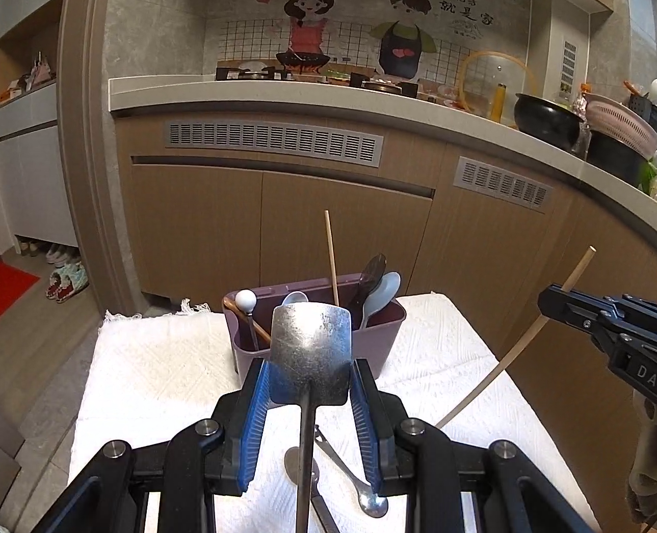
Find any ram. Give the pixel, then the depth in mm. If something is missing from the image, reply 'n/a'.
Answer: n/a
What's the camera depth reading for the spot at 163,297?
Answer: 1152 mm.
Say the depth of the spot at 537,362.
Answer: 790 mm.
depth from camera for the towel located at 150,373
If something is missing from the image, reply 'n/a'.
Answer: 335 mm.
